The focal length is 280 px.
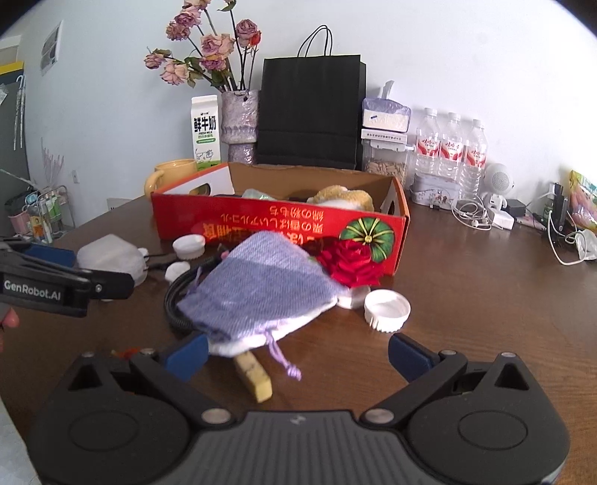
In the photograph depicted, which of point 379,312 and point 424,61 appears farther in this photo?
point 424,61

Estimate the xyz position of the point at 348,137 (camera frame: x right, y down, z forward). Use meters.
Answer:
(0.110, -0.295, 0.568)

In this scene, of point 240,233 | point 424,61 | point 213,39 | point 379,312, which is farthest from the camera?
point 424,61

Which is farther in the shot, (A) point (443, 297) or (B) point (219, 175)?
(B) point (219, 175)

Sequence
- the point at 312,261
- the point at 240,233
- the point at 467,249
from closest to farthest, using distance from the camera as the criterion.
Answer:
the point at 312,261 → the point at 240,233 → the point at 467,249

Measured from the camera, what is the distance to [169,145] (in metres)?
0.879

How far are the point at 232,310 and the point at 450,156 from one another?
622 millimetres

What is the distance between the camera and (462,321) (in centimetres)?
23.4

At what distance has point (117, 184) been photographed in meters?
1.078

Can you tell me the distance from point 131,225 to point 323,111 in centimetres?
47.4

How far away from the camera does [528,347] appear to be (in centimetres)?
19.6

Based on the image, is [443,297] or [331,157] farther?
[331,157]

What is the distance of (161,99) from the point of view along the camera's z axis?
0.791 metres

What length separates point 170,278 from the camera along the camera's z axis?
0.252 meters

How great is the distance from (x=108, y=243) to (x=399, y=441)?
0.334 meters

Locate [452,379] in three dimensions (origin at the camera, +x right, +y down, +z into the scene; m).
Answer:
(0.047, 0.034, 0.071)

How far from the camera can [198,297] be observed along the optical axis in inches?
8.34

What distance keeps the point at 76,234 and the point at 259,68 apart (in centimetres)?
64.8

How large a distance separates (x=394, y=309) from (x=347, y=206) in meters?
0.168

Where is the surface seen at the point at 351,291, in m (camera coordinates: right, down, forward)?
(0.048, 0.021, 0.254)

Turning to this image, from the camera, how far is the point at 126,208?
0.505 meters

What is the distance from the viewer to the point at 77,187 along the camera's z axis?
4.023 feet

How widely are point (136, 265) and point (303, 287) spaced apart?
0.181 metres
